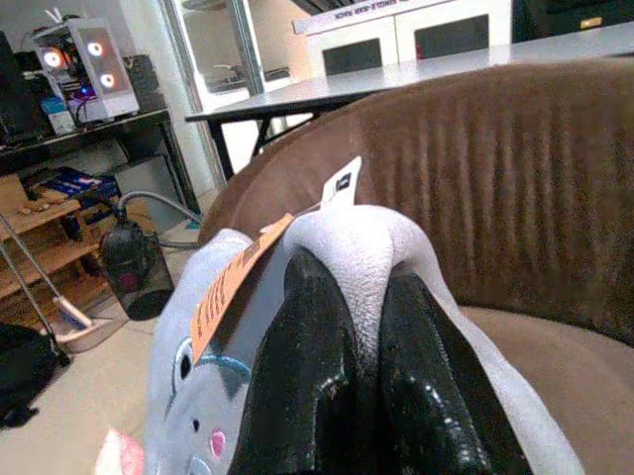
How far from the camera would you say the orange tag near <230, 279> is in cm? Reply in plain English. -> The orange tag near <230, 279> sits about 11.0 cm away.
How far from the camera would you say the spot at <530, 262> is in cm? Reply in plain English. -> The spot at <530, 262> sits about 57.9 cm away.
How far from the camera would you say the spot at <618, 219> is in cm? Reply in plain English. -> The spot at <618, 219> sits about 50.5 cm away.
